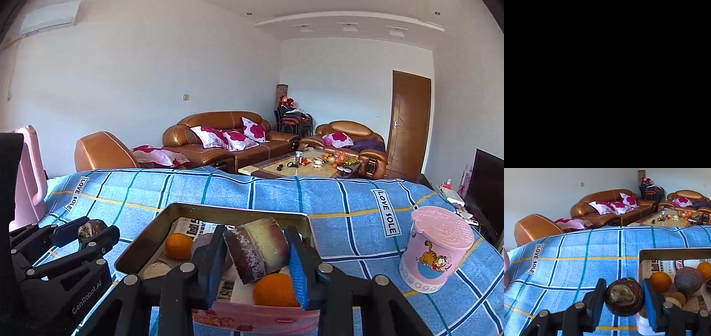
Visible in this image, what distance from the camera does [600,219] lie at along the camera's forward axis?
1903mm

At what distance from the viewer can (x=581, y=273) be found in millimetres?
260

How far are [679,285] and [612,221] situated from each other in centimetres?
189.7

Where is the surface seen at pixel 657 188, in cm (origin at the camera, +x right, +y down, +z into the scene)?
(150.9, -202.8, 325.4)

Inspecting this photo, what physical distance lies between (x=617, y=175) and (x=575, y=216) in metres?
1.886

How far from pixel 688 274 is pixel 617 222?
1961 mm

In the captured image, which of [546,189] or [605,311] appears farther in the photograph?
[546,189]

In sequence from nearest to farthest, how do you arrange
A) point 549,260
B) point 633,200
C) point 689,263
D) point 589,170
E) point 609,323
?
point 609,323
point 689,263
point 549,260
point 589,170
point 633,200

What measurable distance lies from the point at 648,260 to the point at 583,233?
0.181 m

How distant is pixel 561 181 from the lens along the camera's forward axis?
2.029 m

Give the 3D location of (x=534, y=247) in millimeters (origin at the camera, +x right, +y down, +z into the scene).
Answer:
(-224, -12, 325)

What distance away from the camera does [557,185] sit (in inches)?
78.98

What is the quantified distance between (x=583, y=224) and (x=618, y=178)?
256.1cm

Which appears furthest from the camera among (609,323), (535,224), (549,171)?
(549,171)

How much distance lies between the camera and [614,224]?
1.995 metres

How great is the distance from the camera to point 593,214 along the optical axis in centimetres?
215.8

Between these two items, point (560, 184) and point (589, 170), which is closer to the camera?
point (560, 184)

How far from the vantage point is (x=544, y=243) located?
326 millimetres

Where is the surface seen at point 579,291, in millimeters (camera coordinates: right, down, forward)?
(-54, 75, 222)

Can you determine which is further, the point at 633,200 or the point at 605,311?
the point at 633,200

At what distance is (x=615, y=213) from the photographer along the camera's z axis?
2.223m

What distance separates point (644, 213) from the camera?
2611mm

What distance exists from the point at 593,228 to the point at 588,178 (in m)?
1.490
